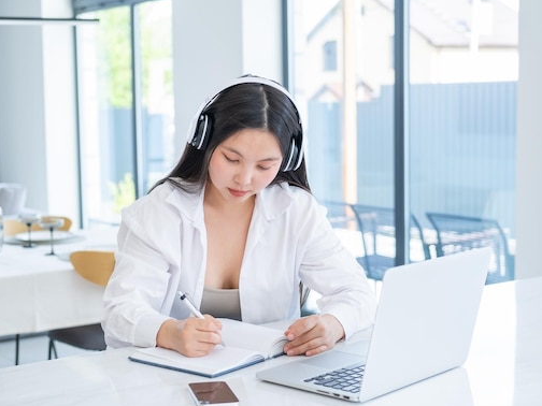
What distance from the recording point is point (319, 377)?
1587mm

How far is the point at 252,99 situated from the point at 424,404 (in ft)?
2.64

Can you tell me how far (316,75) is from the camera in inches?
206

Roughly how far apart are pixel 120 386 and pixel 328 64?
3.79 m

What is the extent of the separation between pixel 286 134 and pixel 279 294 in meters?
0.40

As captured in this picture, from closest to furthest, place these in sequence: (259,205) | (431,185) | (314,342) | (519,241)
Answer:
(314,342)
(259,205)
(519,241)
(431,185)

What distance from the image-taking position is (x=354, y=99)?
16.3ft

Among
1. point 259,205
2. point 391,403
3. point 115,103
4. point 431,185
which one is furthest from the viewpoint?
point 115,103

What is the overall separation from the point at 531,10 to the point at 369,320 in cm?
206

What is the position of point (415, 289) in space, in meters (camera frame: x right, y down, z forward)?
(0.24, 0.14, 1.50)

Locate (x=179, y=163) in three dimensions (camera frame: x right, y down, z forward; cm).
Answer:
(-22, -9, 216)

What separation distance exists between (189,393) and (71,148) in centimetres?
625

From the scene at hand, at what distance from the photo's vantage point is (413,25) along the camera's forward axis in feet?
15.0

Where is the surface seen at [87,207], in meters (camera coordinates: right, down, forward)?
(-1.54, 0.04, 7.57)

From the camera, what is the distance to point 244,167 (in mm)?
1948

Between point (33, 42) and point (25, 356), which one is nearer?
point (25, 356)

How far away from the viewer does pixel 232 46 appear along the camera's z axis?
17.3 feet

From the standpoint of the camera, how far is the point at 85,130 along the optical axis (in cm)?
751

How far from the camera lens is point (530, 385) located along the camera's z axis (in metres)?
1.57

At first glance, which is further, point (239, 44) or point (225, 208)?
point (239, 44)

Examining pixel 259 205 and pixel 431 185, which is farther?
pixel 431 185

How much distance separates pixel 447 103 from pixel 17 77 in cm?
449

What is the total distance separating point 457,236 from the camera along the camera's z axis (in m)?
4.43
